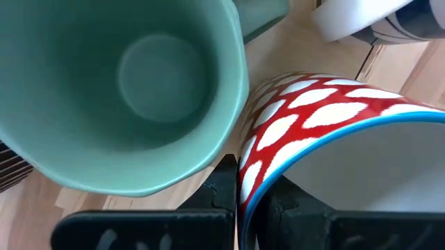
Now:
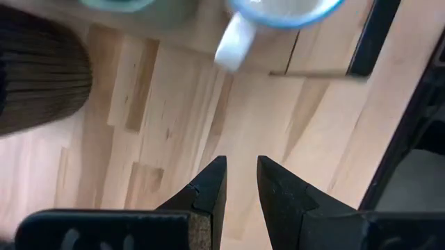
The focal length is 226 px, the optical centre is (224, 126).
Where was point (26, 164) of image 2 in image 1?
out of view
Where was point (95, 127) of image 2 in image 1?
[37, 207]
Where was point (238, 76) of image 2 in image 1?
hidden
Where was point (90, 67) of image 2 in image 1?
hidden
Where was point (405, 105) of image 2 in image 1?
hidden
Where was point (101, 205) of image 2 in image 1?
out of view
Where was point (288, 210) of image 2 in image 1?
on the gripper
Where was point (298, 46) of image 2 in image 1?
hidden
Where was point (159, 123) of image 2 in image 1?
hidden
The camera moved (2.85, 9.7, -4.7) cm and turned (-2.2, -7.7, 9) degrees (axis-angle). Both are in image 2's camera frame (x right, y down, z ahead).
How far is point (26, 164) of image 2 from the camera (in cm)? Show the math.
Match in image 1: out of view, so can't triangulate
Depth by eye ≈ 31.1 cm
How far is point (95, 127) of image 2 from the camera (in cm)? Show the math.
Match in image 1: (37, 207)
Lens distortion: small
Corrected for the turn = (37, 207) rotated by (2.2, 7.7, -9) degrees = (98, 214)
Disparity in y = 214 − 127 = 87 px
Pixels from centre = 214 − 126 = 88 px
Depth = (focal length × move down − pixels from centre × move ahead) / disparity = (226 × 9.7 − 88 × (-4.7)) / 87 = (2192.2 − (-413.6)) / 87 = 2605.8 / 87 = 30.0 cm
